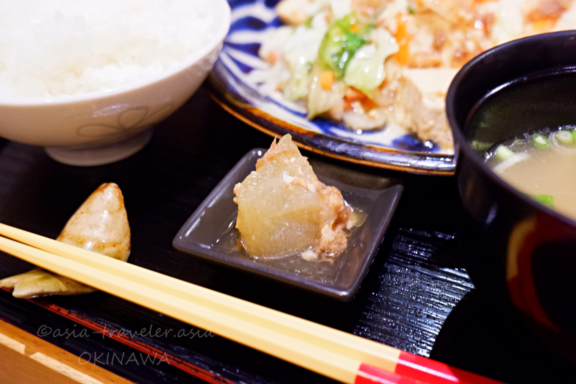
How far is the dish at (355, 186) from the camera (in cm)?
22.7
